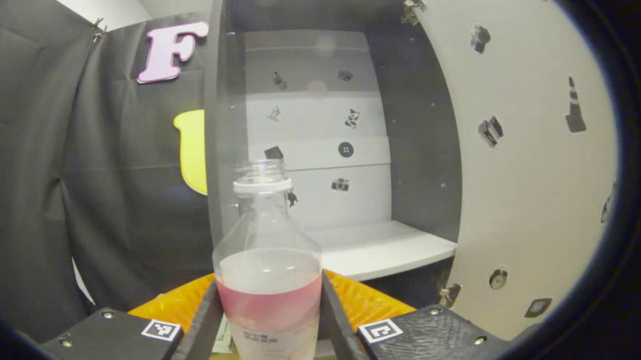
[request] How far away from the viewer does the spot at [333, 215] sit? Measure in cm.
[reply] 59.7 cm
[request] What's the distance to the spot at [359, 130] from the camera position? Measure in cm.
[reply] 60.8 cm
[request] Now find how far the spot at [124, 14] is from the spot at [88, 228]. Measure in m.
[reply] 2.316 m
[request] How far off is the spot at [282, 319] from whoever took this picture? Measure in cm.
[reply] 10.4 cm
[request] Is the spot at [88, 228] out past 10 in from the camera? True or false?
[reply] True
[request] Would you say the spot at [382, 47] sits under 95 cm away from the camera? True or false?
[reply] True
